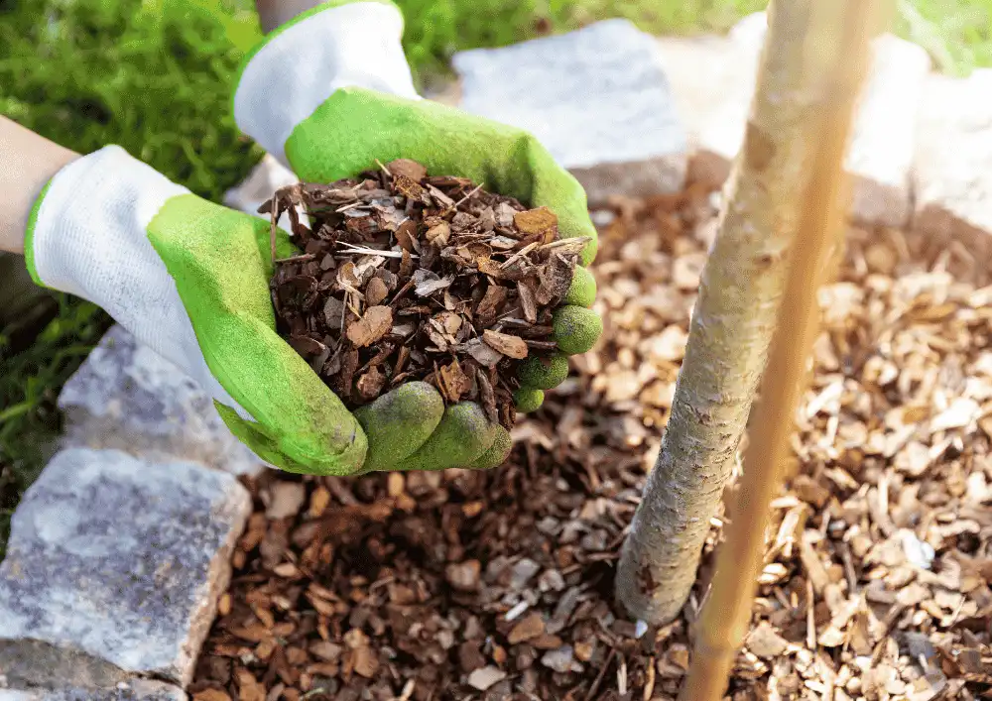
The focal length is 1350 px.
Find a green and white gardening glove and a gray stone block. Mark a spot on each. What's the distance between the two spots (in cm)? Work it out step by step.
Green and white gardening glove: at (191, 300), depth ≈ 63.2 cm
Gray stone block: at (587, 105), depth ≈ 95.4 cm
Difference across the image ≈ 25.6 cm
Depth difference = 95.4 − 63.2 = 32.2 cm
Distance = √(difference across the image² + depth difference²) = √(25.6² + 32.2²) = 41.1 cm
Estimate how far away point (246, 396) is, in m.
0.605
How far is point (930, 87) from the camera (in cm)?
95.4
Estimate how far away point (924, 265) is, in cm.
87.6
